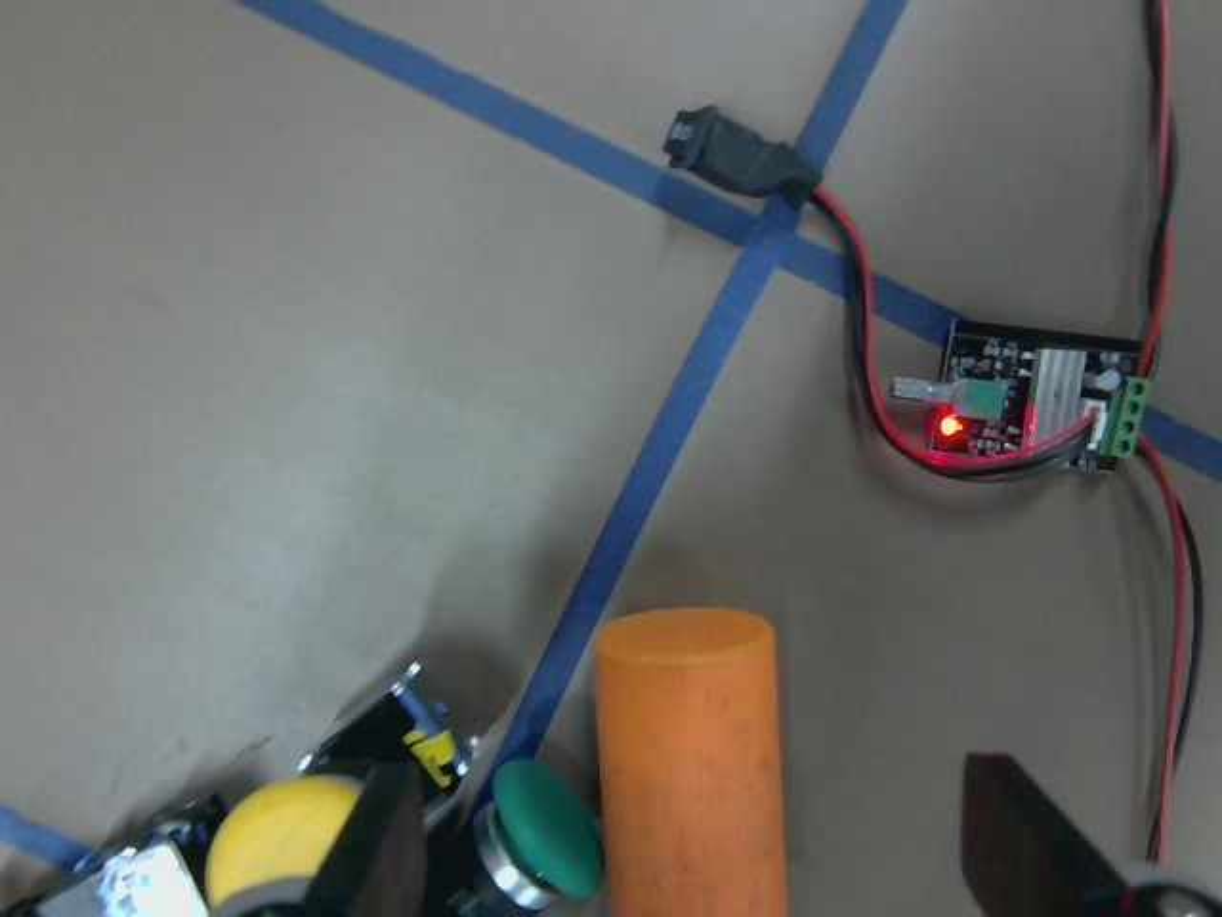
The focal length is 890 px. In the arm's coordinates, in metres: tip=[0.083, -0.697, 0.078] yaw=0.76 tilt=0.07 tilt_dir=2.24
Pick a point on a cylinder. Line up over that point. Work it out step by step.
Cylinder: pixel (684, 677)
Spot straight below the gripper: (669, 699)
Gap right in the picture ≈ 0.003 m
Gap up in the picture ≈ 0.005 m
Picture right, in the arm's axes = (cos(yaw), sin(yaw)) = (cos(0.76), sin(0.76)) = (0.725, 0.689)
Picture up, in the arm's axes = (-sin(yaw), cos(yaw)) = (-0.689, 0.725)
Move = gap right × picture right + gap up × picture up = 0.003 × (0.725, 0.689) + 0.005 × (-0.689, 0.725) = (-0.001, 0.006) m
Goal = tip + move = (0.083, -0.697) + (-0.001, 0.006) = (0.082, -0.691) m
Distance to move = √((-0.001)² + 0.006²) = 0.006 m
Lined up already (within 0.02 m)? 0.006 < 0.02, so yes
